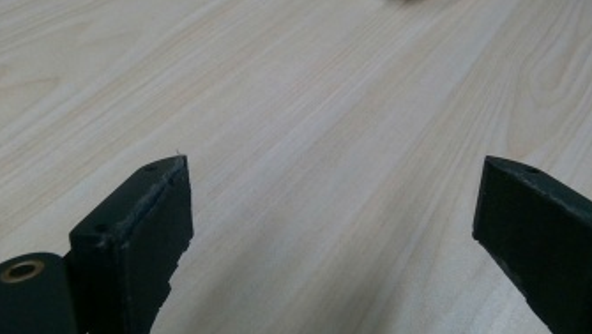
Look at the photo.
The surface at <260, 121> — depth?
157 mm
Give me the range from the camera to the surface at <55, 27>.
174 mm
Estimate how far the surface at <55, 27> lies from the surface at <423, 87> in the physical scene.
172 mm
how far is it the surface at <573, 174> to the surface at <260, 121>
132 mm
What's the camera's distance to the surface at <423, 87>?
176 mm
